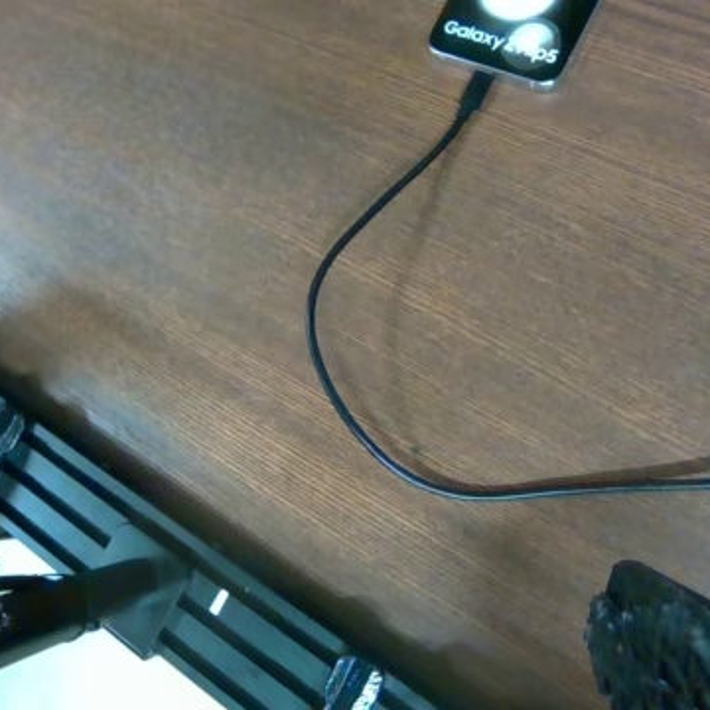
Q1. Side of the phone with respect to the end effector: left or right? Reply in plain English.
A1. The answer is right.

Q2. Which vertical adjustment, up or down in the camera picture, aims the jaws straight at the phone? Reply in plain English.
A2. In the picture, up.

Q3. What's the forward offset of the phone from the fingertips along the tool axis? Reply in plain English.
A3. Estimated 11.3 in.

